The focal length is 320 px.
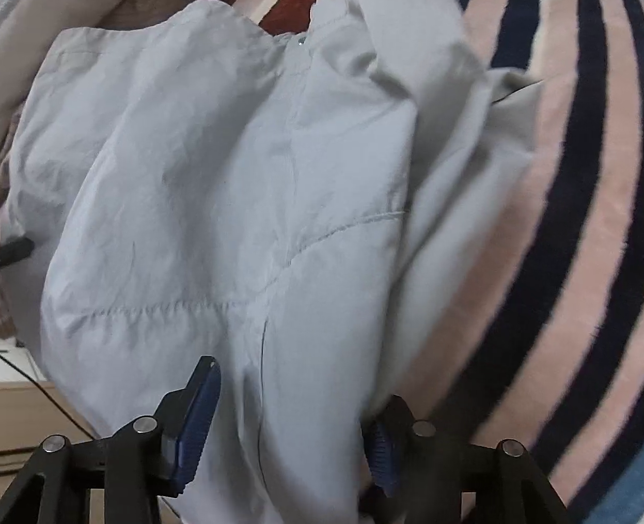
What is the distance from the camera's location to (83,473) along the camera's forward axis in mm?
45

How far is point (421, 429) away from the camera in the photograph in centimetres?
7.1

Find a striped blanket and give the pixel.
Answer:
(596, 225)

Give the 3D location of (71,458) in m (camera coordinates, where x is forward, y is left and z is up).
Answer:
(0.046, 0.058, -0.046)

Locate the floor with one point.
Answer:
(17, 432)

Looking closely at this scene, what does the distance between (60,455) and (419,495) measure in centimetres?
8.3

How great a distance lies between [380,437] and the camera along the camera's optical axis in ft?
0.236

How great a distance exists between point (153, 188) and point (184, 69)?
0.082m

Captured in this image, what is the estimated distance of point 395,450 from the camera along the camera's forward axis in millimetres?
66

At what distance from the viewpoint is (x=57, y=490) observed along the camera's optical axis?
0.112 ft

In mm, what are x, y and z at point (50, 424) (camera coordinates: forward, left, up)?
(800, 1085, -649)

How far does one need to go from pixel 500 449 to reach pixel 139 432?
9.1 centimetres

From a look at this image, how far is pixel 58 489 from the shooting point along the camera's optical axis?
35 mm

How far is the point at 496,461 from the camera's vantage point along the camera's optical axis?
0.056 meters

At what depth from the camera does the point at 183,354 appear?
0.116 metres
